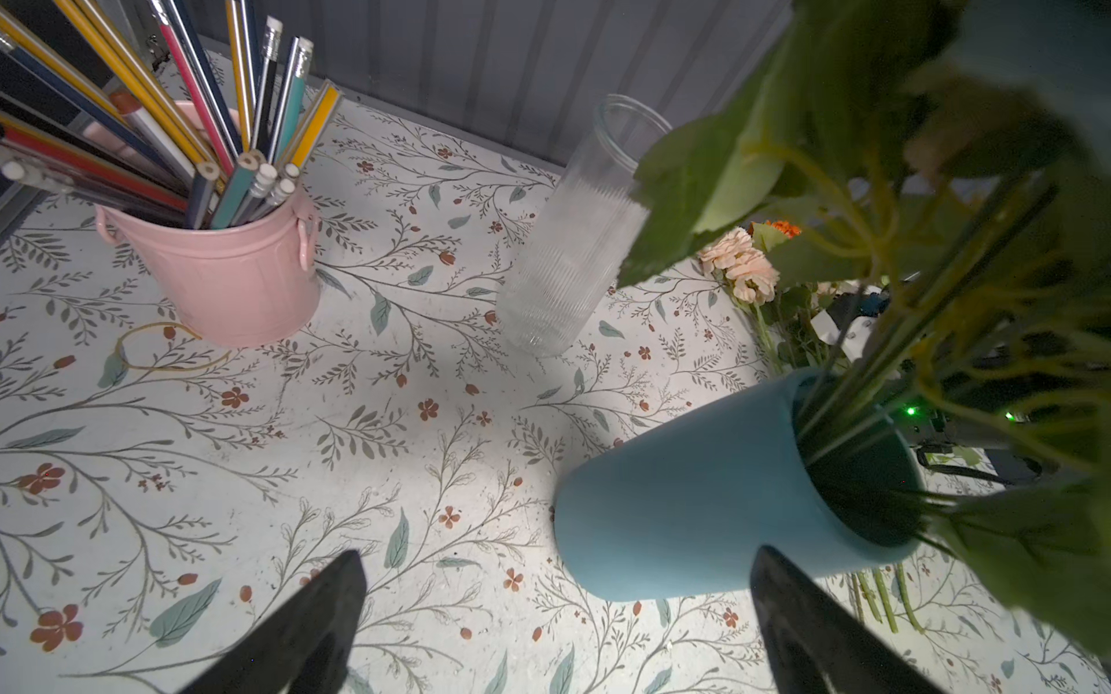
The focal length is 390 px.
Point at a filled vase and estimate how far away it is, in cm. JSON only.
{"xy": [692, 493], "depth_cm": 17.8}
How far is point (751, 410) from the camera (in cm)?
16.1
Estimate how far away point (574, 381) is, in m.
0.379
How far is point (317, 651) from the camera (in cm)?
8.0
